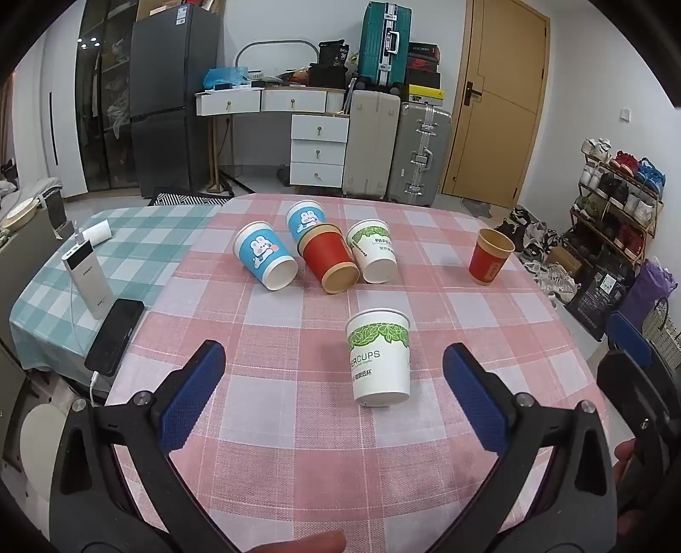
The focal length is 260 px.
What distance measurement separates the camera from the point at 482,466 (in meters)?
0.183

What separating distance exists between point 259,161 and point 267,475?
2.274 m

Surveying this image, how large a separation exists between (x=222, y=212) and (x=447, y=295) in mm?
500

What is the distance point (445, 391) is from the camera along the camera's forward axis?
26.5cm

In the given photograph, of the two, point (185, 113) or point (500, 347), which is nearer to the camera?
point (500, 347)

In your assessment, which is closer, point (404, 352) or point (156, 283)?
point (404, 352)

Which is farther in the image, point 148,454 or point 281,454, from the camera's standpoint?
point 281,454

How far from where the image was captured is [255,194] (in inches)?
25.54

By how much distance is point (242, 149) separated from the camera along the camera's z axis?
1993 mm

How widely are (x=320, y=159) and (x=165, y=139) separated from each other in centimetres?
115.3

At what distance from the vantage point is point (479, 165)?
2123 mm

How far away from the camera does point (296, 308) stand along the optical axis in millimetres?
352

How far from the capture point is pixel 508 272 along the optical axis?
0.481 m

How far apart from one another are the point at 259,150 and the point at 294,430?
221.5 centimetres

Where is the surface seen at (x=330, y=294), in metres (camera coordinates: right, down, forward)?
(-0.006, 0.038, 0.382)

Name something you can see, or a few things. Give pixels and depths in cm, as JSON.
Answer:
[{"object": "phone", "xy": [115, 336], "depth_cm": 34.0}, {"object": "green-leaf paper cup", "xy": [379, 357], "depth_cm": 23.1}, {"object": "upright red cup", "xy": [489, 257], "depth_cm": 39.7}, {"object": "pink checked tablecloth", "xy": [272, 459], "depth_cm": 19.2}]

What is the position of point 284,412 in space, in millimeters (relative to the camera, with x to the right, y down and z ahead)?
(-50, 147, 234)

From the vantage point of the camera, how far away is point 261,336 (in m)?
0.309
